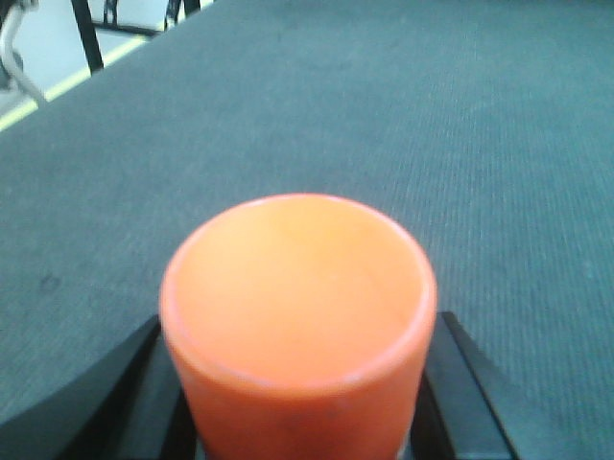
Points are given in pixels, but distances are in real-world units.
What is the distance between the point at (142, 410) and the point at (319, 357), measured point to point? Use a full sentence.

The vector from the point at (142, 410) to the point at (319, 357) has a length of 0.033 meters.

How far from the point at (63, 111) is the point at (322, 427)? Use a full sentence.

The direct distance between the point at (322, 427) and the point at (63, 111) works out to 0.268 meters.

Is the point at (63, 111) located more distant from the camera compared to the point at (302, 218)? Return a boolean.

true

